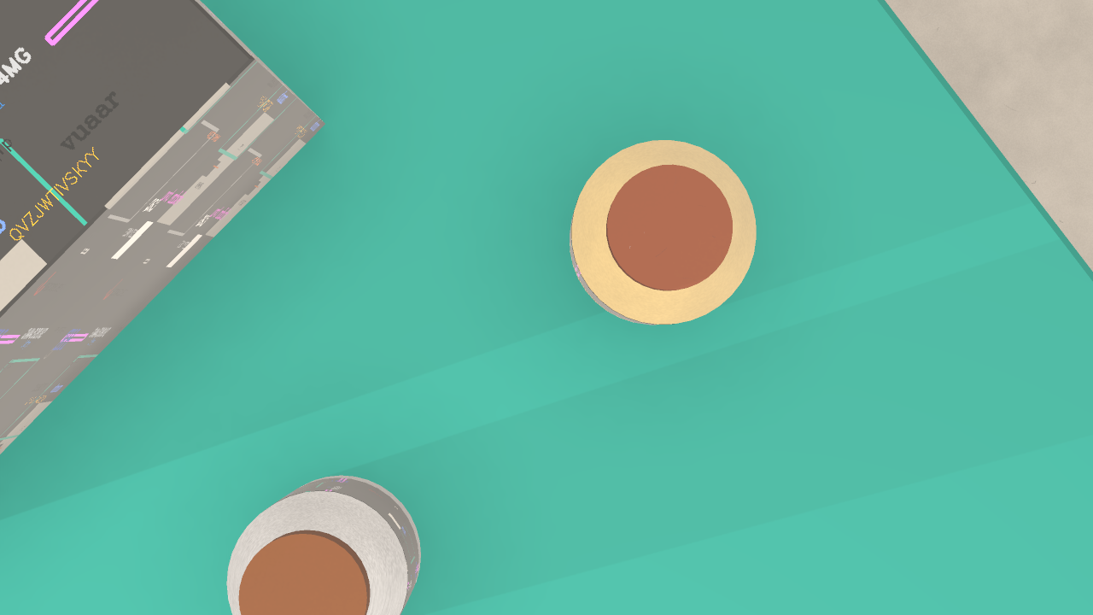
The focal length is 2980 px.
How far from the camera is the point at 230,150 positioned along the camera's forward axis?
71.1cm

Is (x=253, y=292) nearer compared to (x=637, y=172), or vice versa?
(x=637, y=172)

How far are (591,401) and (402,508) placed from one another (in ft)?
0.20

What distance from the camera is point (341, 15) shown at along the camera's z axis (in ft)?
2.72

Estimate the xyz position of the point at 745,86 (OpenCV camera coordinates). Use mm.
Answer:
(55, -61, 829)

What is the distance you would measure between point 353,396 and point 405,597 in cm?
9.8

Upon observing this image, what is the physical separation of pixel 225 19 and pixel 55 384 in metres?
0.11

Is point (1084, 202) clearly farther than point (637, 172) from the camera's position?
Yes

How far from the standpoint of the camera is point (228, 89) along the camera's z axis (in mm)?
631

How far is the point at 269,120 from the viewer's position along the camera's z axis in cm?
72.5

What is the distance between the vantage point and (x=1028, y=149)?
1688mm

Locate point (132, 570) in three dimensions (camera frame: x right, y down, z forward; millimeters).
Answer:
(-115, 73, 828)

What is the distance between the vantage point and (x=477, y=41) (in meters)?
0.83

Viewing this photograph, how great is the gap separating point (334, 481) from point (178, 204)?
0.11 meters

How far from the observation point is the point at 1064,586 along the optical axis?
82.8 cm

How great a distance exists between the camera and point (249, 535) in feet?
2.40

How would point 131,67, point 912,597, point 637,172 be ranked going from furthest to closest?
point 912,597 > point 637,172 > point 131,67
